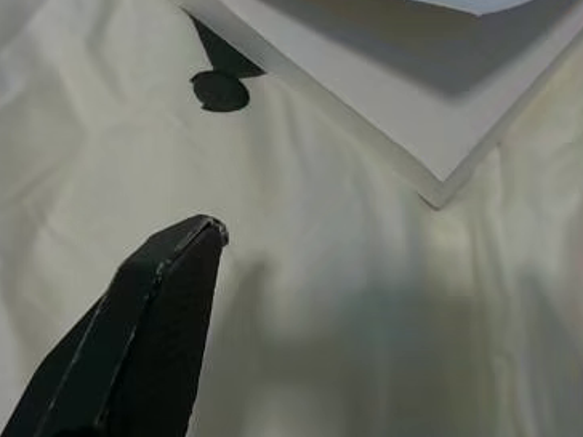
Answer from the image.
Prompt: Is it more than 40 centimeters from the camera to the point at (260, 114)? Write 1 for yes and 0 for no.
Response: 0

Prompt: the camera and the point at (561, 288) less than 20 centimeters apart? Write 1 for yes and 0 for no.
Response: 1

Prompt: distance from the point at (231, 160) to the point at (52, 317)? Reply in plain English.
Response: Somewhere around 5.8 centimeters.

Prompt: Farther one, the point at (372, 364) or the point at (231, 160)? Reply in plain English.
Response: My answer is the point at (231, 160).

